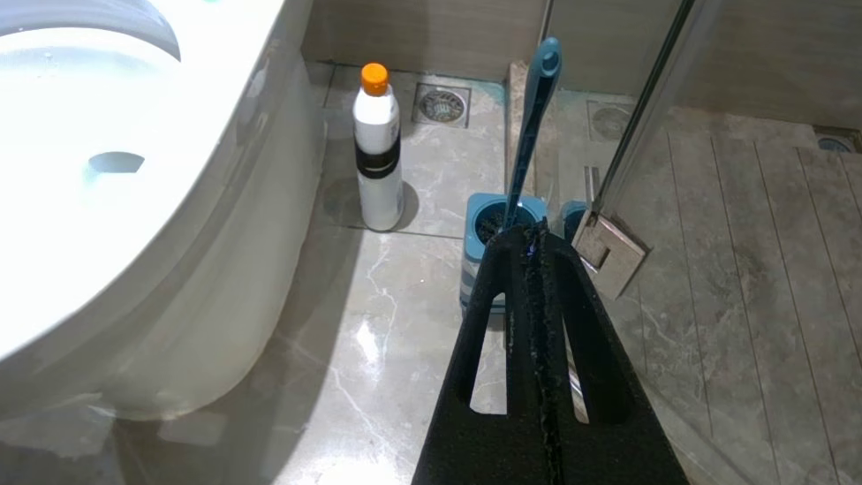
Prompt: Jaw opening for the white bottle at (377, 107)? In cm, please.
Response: 5.8 cm

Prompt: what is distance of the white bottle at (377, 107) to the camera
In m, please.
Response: 0.719 m

